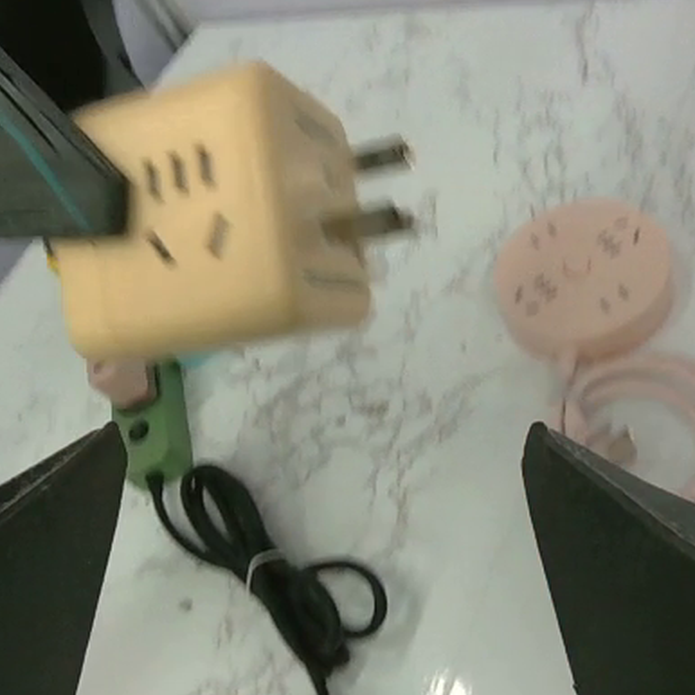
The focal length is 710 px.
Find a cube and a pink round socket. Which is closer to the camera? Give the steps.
Cube: pixel (236, 162), depth ≈ 13.4 cm
Pink round socket: pixel (584, 290), depth ≈ 40.4 cm
Comparison: 13.4 < 40.4
Closer to the camera: cube
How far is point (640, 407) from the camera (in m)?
0.38
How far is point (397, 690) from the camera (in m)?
0.36
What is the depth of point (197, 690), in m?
0.40
